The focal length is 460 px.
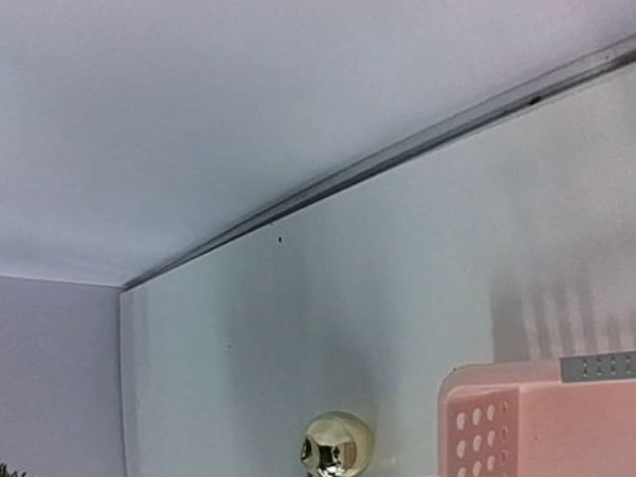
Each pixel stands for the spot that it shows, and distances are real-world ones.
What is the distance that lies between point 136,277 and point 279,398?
0.439m

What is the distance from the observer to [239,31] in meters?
0.244

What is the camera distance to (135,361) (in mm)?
712

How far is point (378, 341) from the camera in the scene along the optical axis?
34.9 centimetres

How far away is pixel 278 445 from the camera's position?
0.415m

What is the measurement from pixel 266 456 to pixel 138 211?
296 millimetres

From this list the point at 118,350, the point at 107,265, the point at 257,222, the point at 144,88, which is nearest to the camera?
the point at 144,88

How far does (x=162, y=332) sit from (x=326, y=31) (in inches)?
20.66

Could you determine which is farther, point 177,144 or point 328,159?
point 328,159

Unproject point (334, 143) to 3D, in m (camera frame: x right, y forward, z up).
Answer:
(0.014, 0.380, 0.079)

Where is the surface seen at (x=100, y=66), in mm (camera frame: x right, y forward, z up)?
(-134, 252, 110)

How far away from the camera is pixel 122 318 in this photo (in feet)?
2.565

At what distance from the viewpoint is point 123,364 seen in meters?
0.753

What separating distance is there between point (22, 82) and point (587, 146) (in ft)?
1.183

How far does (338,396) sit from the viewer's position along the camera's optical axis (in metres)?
0.369

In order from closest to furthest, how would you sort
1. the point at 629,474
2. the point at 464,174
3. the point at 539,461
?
the point at 629,474 < the point at 539,461 < the point at 464,174

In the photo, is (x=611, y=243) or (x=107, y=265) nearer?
(x=611, y=243)

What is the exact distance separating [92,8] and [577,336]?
328 millimetres

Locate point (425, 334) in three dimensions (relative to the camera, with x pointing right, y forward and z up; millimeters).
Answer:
(77, 319, -68)

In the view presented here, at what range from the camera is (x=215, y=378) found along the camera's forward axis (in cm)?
51.4

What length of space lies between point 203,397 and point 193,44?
0.424 m

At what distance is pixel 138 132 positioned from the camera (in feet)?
1.089
